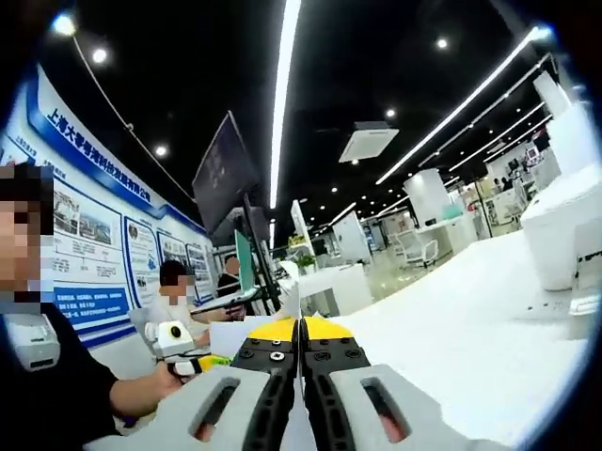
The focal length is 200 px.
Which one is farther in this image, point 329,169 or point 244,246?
point 329,169

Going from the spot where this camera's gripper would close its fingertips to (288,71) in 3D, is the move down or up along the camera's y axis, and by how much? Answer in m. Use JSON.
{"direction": "up", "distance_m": 1.503}

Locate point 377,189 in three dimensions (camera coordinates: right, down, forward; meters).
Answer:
(2.130, -1.082, 5.093)

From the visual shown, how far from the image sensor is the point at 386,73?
1.93 m

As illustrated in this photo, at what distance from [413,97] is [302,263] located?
349.2cm

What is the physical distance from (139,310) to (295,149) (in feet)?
10.73

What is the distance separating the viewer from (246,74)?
1.64m

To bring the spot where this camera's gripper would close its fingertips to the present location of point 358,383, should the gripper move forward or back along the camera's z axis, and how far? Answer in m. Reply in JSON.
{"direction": "back", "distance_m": 0.081}

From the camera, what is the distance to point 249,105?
2.12 metres

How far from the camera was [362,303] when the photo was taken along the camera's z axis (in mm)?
1889

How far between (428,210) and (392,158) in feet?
6.38

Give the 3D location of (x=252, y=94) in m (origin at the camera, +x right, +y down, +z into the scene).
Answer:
(-0.578, -1.630, 1.953)

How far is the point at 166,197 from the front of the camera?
2.80 metres

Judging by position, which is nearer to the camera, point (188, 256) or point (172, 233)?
point (172, 233)

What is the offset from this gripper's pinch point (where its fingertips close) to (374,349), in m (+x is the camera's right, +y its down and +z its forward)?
(0.128, 0.170, 0.174)

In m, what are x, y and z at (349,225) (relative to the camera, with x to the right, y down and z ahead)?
(0.662, -0.048, 2.612)

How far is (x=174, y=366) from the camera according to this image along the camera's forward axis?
0.21 m

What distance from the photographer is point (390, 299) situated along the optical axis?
551 mm

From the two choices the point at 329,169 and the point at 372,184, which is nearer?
the point at 329,169

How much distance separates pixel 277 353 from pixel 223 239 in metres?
1.60

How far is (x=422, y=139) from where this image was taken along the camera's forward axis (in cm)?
344.8

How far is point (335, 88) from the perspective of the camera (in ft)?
7.07

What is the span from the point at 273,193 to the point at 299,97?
2387 mm

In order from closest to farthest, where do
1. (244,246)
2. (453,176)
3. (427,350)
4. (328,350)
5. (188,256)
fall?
(328,350) → (427,350) → (244,246) → (188,256) → (453,176)

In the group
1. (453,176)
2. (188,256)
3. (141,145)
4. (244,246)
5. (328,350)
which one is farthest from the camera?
(453,176)

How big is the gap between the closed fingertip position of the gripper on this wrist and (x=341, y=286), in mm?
1905

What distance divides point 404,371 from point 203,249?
4.77 m
